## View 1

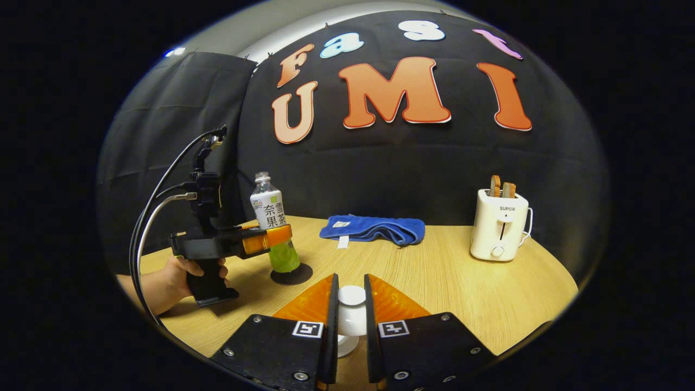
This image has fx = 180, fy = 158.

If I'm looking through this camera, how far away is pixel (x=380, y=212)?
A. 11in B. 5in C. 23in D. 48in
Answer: C
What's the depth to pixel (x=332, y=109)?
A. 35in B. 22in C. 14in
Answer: B
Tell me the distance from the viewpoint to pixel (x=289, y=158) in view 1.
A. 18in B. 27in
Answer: B
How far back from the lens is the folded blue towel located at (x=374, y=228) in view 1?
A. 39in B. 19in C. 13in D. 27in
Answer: B
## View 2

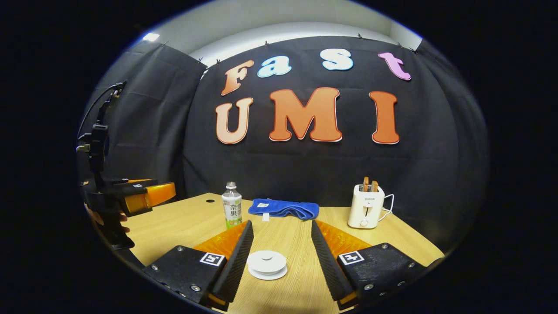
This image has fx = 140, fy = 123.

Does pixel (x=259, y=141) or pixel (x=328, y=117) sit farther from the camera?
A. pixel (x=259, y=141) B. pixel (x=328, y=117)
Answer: A
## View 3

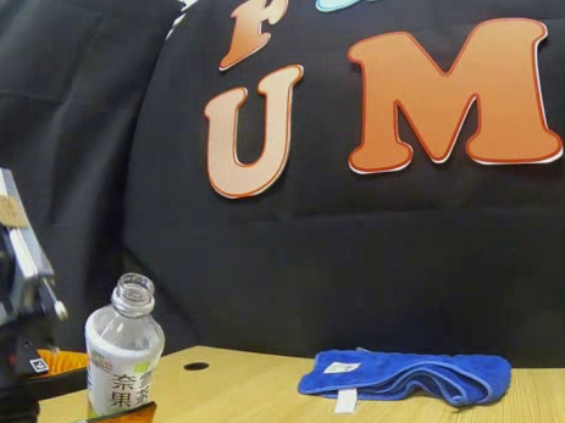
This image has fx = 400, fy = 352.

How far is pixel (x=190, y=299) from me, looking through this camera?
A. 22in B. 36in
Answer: B
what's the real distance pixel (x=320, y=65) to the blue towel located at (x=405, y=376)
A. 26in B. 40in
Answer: A
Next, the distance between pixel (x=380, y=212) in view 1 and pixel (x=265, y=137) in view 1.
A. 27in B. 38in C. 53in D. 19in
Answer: A
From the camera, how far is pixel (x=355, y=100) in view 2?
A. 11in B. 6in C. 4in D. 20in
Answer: D
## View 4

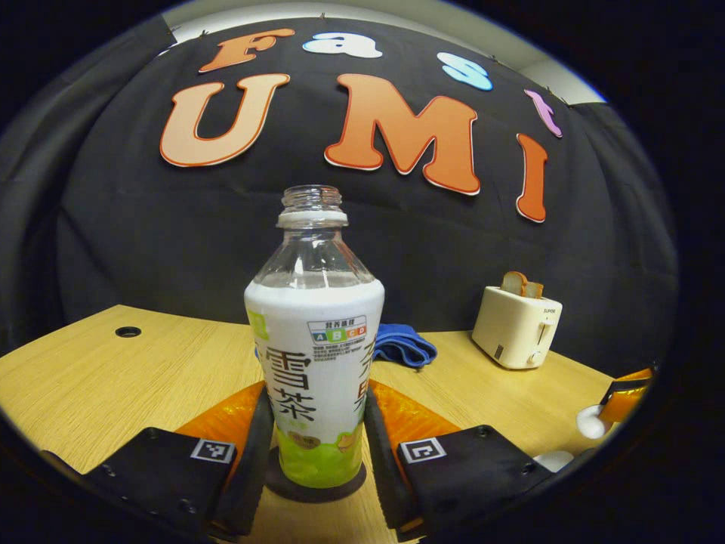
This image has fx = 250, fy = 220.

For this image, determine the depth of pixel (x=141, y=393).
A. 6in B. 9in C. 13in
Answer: A
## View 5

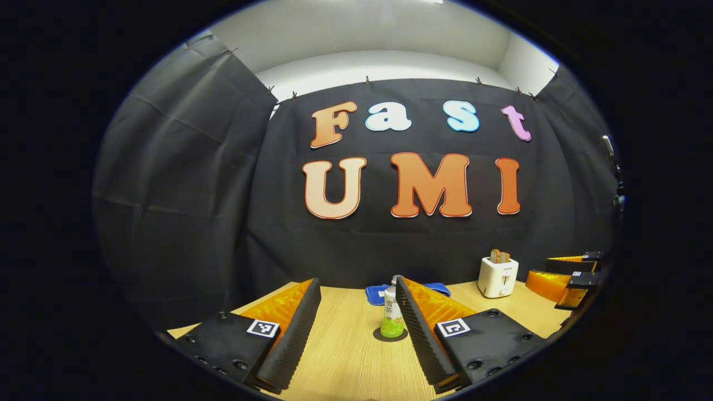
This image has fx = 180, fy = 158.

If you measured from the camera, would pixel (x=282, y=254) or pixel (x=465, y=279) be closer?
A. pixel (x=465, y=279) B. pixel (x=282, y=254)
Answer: A
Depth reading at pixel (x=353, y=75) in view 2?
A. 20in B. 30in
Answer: A
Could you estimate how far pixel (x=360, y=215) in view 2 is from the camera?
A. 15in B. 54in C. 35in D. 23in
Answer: A
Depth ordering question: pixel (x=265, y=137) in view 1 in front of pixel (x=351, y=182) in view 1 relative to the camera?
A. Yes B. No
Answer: B
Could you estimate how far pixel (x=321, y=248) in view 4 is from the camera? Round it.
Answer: 4in
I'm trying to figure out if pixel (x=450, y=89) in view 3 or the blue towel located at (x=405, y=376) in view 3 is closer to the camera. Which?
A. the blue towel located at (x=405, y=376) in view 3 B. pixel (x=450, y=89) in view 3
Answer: A
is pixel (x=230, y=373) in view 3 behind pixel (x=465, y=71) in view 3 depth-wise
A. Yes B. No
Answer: A
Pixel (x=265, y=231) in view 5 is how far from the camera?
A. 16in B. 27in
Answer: B
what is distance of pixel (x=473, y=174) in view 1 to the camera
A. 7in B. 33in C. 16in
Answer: C
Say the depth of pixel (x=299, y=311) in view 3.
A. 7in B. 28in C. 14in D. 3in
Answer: B
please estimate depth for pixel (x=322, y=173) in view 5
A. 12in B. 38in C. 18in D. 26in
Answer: D
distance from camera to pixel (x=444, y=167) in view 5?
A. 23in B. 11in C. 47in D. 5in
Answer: A
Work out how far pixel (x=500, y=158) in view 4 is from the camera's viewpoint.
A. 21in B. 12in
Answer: A
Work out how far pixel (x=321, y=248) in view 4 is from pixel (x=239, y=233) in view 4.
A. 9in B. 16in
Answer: B
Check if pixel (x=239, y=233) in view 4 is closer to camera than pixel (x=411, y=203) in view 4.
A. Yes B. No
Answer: A
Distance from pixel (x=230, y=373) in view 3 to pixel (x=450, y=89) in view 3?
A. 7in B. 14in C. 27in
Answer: C
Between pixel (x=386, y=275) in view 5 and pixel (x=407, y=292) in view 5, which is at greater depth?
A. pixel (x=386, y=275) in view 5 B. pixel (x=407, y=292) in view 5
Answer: A
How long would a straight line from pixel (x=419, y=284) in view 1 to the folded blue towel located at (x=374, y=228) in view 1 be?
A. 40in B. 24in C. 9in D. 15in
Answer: C
